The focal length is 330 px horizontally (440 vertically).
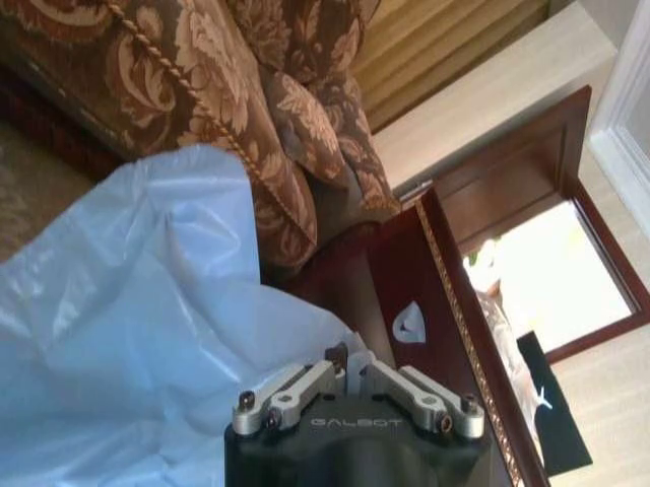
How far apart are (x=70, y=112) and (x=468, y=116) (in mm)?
2617

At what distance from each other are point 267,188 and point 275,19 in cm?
64.1

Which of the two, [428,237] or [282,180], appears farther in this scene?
[282,180]

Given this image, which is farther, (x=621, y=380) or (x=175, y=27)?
(x=621, y=380)

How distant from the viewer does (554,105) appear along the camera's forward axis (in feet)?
7.83

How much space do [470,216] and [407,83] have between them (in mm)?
1192

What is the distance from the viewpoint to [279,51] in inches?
53.85

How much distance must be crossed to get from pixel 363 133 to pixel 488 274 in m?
2.07

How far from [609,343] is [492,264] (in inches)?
37.23

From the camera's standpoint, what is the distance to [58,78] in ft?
1.88

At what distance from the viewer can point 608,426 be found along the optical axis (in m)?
2.33

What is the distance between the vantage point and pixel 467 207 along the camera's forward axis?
2787 millimetres

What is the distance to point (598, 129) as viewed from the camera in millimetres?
2923

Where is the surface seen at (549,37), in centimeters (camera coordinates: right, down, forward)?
(172.0, -122.4, 256.4)

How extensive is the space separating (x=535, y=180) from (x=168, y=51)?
2946 millimetres

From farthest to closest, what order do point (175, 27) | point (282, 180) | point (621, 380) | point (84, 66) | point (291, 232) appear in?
point (621, 380)
point (291, 232)
point (282, 180)
point (175, 27)
point (84, 66)

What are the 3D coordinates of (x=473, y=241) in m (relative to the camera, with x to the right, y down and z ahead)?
(1.372, -0.030, 3.141)

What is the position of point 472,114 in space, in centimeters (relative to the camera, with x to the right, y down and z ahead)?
(113.2, -78.4, 260.7)

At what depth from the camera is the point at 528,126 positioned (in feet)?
7.79

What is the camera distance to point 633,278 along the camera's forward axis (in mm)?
2559

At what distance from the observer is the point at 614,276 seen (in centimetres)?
262.7

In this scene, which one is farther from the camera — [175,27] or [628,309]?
[628,309]

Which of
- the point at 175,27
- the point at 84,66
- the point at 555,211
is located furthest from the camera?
the point at 555,211
